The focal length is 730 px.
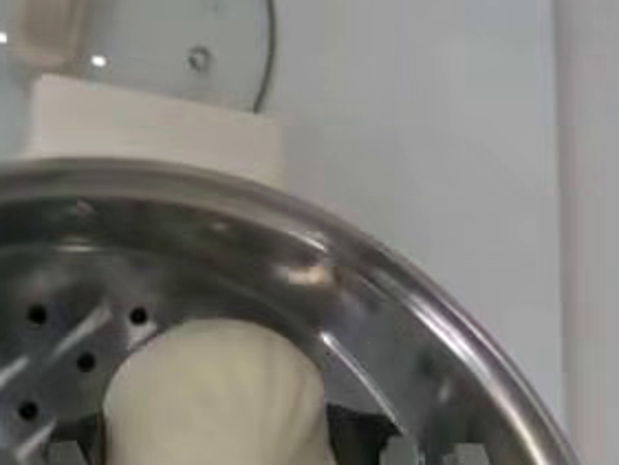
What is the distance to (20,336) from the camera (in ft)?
0.764

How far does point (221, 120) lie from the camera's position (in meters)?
0.236

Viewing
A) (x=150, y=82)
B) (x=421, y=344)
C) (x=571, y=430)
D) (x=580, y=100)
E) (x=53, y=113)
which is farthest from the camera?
(x=580, y=100)

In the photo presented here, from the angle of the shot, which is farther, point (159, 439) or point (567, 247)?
point (567, 247)

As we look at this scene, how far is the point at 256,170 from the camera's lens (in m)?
0.232

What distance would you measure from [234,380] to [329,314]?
0.040 meters

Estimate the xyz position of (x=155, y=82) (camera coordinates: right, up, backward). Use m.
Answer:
(-0.093, 0.090, -0.434)

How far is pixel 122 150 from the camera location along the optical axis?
0.217 meters

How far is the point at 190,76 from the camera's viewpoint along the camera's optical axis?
444mm

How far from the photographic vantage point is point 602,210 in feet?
1.691

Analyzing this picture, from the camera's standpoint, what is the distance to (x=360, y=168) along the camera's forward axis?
48.1 cm

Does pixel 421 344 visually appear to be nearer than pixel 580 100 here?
Yes

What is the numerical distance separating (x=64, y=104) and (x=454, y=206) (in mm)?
331

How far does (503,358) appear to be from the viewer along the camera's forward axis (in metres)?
0.235

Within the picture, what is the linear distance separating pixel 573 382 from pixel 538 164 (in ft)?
0.487

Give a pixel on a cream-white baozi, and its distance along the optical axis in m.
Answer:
(216, 408), 0.227 m

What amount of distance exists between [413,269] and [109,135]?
102 millimetres

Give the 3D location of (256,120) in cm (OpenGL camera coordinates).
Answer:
(-1.8, 3.7, -24.2)
